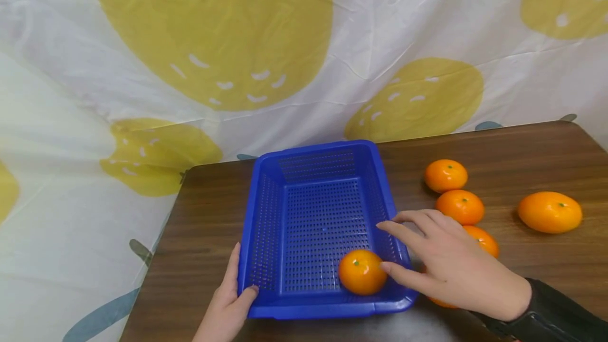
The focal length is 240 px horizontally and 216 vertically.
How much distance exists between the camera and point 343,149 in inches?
21.33

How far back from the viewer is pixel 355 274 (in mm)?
383

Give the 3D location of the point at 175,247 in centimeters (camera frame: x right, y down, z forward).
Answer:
(-30.5, 19.3, 56.4)

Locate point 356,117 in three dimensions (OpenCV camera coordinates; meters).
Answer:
(0.108, -0.135, 0.544)

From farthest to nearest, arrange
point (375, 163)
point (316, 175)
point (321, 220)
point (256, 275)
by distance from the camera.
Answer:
point (316, 175)
point (321, 220)
point (375, 163)
point (256, 275)

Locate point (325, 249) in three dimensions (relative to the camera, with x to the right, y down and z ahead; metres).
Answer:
(0.035, 0.174, 0.497)

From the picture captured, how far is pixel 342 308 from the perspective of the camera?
0.336m

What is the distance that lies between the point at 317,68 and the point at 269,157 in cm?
22.7

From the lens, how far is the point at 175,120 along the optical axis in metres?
0.514

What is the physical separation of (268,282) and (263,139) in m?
0.361

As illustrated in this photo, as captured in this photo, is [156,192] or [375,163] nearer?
[375,163]

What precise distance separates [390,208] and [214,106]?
0.391 m

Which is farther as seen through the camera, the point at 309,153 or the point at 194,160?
the point at 194,160

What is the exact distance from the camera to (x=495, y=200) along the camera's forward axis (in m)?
0.493

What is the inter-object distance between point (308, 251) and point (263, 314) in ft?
0.562

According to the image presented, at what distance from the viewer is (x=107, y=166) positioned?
0.495m

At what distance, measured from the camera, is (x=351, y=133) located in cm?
60.8

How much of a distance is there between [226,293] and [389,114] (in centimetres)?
49.5

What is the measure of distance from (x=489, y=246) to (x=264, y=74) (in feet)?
1.577

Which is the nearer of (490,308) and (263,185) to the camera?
(490,308)

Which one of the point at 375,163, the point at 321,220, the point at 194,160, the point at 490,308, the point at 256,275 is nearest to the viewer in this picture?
the point at 490,308

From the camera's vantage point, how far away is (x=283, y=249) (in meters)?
0.503

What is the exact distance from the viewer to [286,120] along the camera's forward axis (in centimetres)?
55.2
